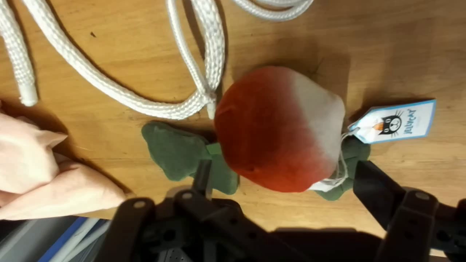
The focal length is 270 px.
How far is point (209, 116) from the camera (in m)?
0.220
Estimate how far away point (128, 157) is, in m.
0.320
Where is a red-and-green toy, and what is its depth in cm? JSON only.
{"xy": [280, 135], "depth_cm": 14.6}
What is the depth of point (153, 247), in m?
0.110
